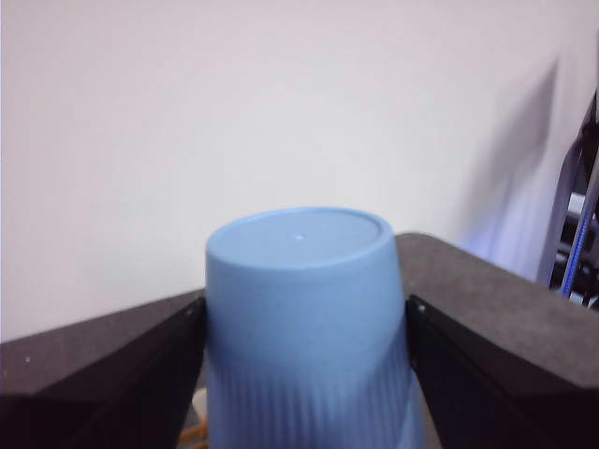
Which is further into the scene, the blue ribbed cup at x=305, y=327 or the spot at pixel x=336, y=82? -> the spot at pixel x=336, y=82
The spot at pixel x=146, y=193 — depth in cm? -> 60.7cm
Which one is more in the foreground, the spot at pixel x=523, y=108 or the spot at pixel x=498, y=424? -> the spot at pixel x=498, y=424
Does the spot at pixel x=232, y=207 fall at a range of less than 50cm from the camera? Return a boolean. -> false
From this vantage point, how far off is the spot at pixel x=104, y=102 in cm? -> 54.0cm
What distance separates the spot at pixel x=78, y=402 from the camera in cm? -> 7.2cm
